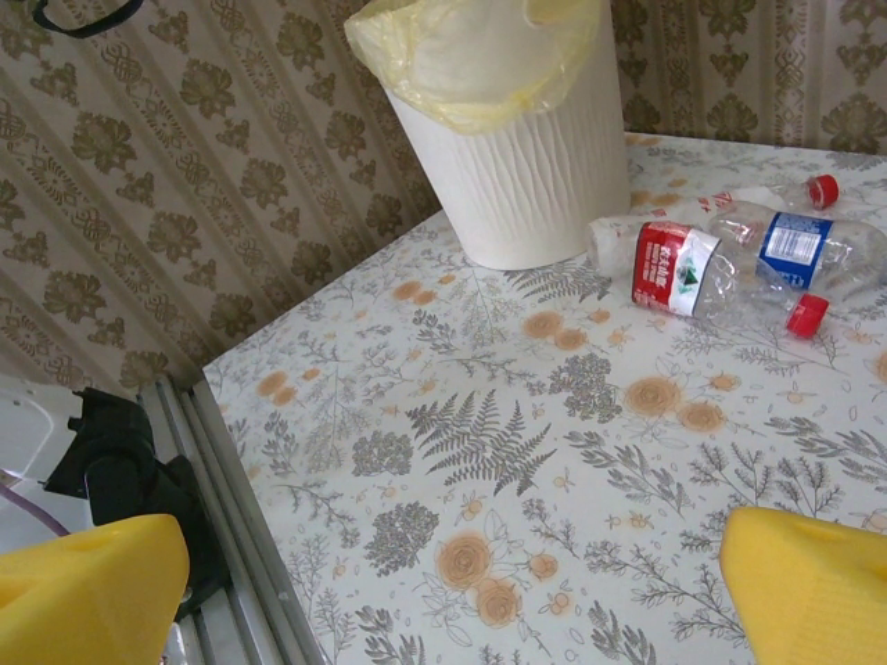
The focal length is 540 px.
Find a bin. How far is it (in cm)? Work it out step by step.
Position in the image: (527, 166)
Edge pixels: (407, 139), (621, 117)
Span in the image = √((621 - 407)² + (139 - 117)²) = 215 px
Real span ≈ 22.2 cm
Depth = focal length × real span / span in the image = 540 × 22.2 / 215 = 55.8 cm
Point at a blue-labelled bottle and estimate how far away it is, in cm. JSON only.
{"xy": [797, 243], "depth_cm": 42.6}
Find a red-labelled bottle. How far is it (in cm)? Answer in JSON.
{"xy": [679, 270], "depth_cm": 45.4}
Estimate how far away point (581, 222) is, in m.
0.59
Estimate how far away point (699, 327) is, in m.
0.47
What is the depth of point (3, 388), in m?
0.39
